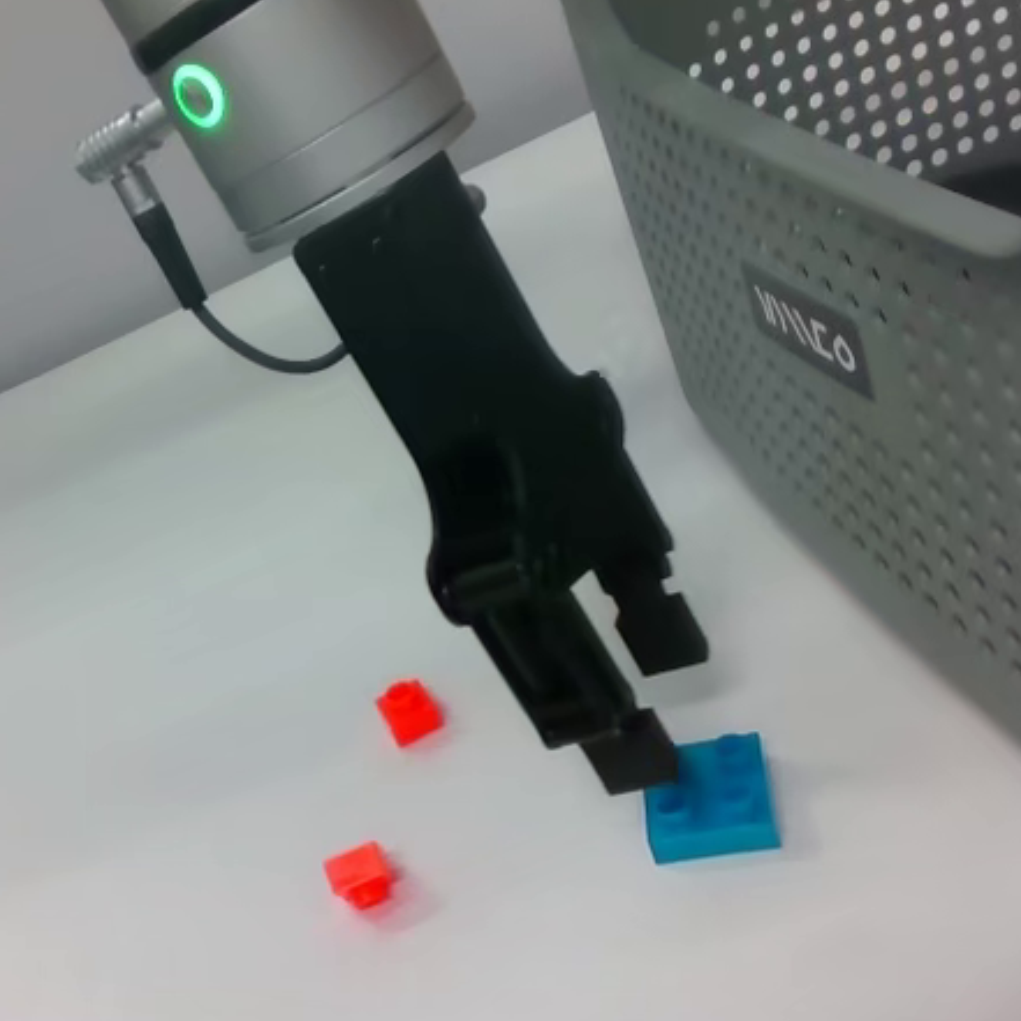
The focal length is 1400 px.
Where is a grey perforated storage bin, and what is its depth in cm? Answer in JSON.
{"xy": [846, 269], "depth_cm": 31.0}
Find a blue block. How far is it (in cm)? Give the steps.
Pixel: (711, 811)
Edges: (646, 806), (769, 789)
Size in pixels = √((769 − 646)² + (806 − 789)²) = 124 px
Real size ≈ 3.2 cm
Distance = focal length × real size / size in pixels = 1400 × 3.2 / 124 = 36.1 cm
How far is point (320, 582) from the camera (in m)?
0.535
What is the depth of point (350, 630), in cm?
50.4
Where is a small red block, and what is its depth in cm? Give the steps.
Pixel: (408, 707)
Edges: (396, 684), (423, 735)
Size in pixels = √((423 − 396)² + (735 − 684)²) = 58 px
Real size ≈ 1.8 cm
Distance = focal length × real size / size in pixels = 1400 × 1.8 / 58 = 43.4 cm
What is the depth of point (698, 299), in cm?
42.8
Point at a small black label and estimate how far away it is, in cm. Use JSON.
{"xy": [820, 336], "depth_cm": 33.9}
